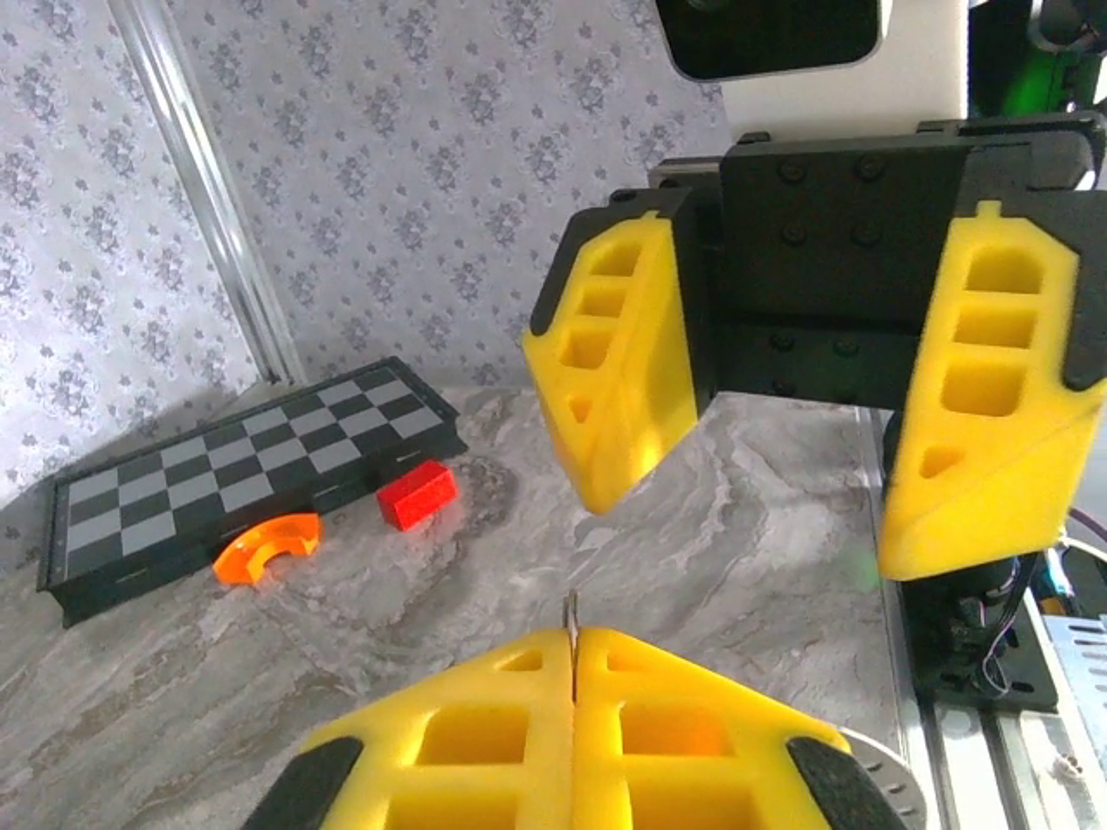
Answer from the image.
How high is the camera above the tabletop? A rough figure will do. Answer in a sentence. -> The lens's height over the tabletop is 36 centimetres.
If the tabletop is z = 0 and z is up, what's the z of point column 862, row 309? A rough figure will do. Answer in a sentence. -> Point column 862, row 309 is 29 centimetres above the tabletop.
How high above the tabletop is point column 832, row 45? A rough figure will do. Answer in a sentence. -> Point column 832, row 45 is 35 centimetres above the tabletop.
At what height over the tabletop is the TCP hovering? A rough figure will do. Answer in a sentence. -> The tool tip's height over the tabletop is 28 centimetres.
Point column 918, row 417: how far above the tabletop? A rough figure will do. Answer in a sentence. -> Relative to the tabletop, the height of point column 918, row 417 is 30 centimetres.
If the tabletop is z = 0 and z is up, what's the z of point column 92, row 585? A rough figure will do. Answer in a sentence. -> Point column 92, row 585 is 3 centimetres above the tabletop.
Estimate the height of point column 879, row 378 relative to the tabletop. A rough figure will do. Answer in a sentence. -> Measured up from the tabletop, point column 879, row 378 is at 27 centimetres.
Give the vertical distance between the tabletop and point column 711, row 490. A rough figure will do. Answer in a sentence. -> Relative to the tabletop, the height of point column 711, row 490 is 0 centimetres.
